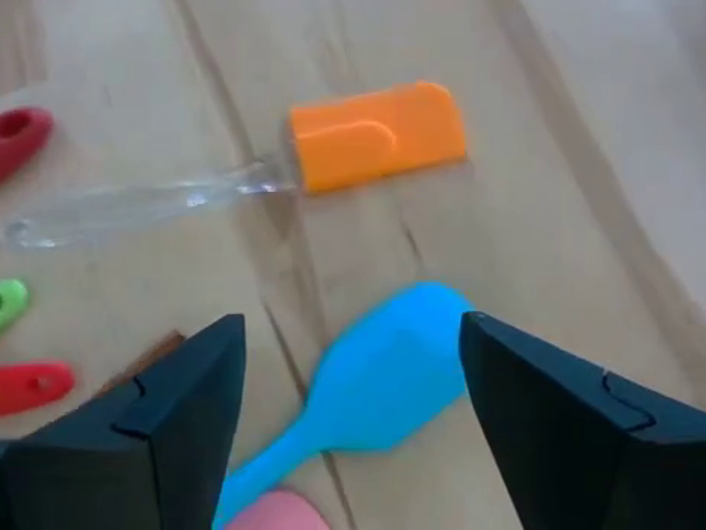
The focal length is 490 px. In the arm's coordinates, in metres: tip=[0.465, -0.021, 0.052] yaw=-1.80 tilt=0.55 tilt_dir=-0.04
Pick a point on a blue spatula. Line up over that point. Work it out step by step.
Blue spatula: at (373, 382)
Where the gripper would land: (367, 341)
Error right in the image ≈ 0.001 m
Error up in the image ≈ -0.013 m
Image right, in the arm's axes = (cos(yaw), sin(yaw)) = (cos(-1.80), sin(-1.80)) = (-0.227, -0.974)
Image up, in the arm's axes = (-sin(yaw), cos(yaw)) = (0.974, -0.227)
Move = error right × image right + error up × image up = 0.001 × (-0.227, -0.974) + (-0.013) × (0.974, -0.227) = (-0.013, 0.002) m
New position = tip + move = (0.465, -0.021) + (-0.013, 0.002) = (0.452, -0.019) m
Length of the move = √((-0.013)² + 0.002²) = 0.013 m
Lined up before moving (within 0.02 m)? 0.013 < 0.02, so yes
